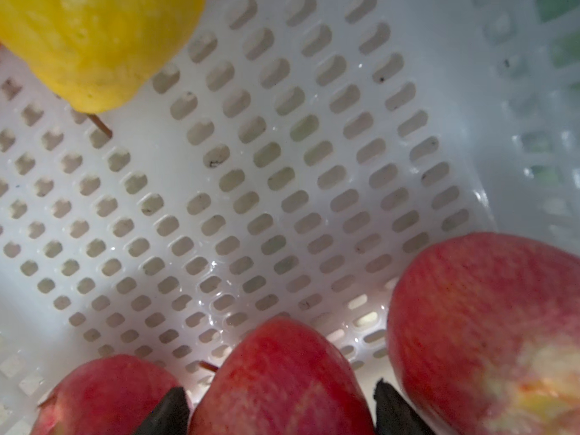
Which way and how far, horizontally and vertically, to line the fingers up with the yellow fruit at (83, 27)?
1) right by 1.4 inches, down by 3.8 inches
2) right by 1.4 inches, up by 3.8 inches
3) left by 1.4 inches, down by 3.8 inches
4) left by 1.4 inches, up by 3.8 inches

4)

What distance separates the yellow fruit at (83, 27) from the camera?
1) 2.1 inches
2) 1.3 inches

1)

